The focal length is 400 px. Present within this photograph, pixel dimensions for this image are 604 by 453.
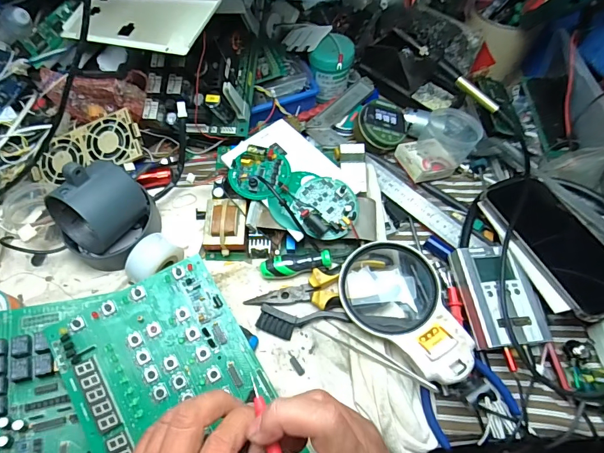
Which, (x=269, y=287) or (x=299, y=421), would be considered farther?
(x=269, y=287)

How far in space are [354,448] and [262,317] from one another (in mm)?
203

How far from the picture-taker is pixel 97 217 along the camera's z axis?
1.296 feet

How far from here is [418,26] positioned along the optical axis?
1.886 ft

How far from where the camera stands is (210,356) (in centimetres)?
37.6

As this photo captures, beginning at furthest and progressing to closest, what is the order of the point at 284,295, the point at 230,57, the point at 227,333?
the point at 230,57, the point at 284,295, the point at 227,333

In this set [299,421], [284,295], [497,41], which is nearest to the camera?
[299,421]

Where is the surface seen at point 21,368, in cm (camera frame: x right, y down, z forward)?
(-26.4, 13.3, 35.5)

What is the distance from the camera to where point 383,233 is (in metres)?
0.468

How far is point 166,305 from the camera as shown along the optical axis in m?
0.386

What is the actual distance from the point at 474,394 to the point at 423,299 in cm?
9.9

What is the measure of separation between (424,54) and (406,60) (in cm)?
2.2

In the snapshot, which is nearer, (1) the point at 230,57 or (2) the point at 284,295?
(2) the point at 284,295

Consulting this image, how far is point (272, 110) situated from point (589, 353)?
1.447 ft

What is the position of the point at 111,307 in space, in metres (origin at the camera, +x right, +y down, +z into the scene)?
(-0.184, 0.078, 0.372)

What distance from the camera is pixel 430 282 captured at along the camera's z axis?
41.4 cm

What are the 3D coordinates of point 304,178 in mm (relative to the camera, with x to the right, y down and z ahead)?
(2, -56, 462)

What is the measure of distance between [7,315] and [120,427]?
0.561ft

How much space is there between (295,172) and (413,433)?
0.948ft

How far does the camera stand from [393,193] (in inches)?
20.01

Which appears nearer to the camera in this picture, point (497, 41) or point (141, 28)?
point (141, 28)

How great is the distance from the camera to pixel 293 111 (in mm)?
539

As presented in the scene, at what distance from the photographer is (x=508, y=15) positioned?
516mm
